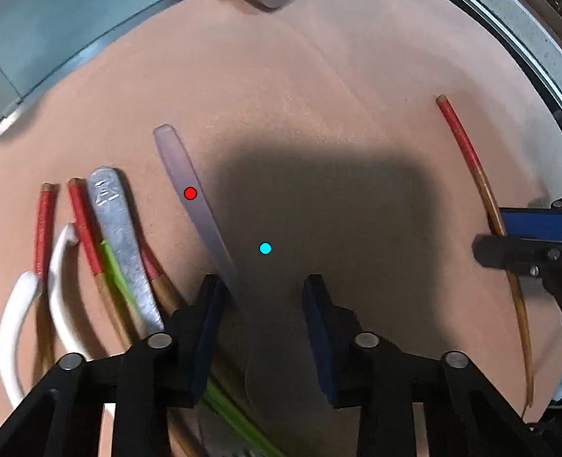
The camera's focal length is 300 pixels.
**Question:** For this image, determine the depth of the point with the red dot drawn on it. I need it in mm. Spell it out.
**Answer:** One hundred thirty-one millimetres

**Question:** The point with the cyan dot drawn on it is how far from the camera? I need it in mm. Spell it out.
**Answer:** One hundred thirty millimetres

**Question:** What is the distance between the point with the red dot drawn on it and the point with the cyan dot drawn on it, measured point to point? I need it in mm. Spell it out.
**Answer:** Forty-one millimetres

